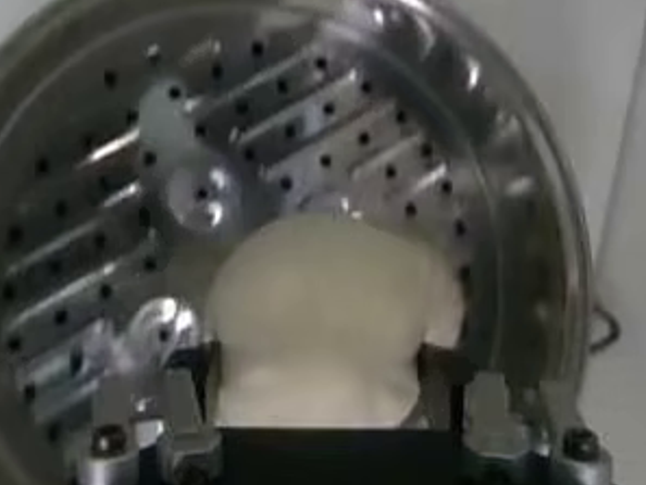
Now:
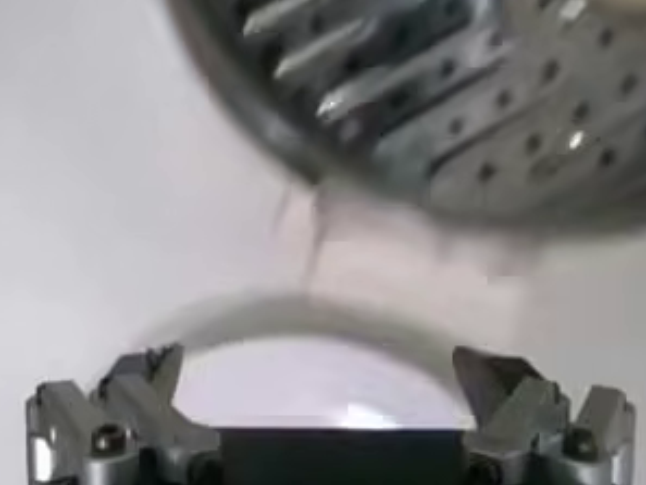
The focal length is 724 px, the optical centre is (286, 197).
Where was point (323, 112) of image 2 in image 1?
hidden
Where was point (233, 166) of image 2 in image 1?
hidden
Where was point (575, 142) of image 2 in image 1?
out of view
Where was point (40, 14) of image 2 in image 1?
out of view
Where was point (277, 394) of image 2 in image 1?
out of view
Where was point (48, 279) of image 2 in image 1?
out of view
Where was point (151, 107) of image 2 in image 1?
out of view
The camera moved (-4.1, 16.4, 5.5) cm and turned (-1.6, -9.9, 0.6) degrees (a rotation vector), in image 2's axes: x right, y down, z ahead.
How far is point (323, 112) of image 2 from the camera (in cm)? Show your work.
Same point in image 1: hidden, so can't triangulate
Estimated depth ≈ 30.8 cm
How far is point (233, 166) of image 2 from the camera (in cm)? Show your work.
Same point in image 1: hidden, so can't triangulate
Estimated depth ≈ 45.6 cm
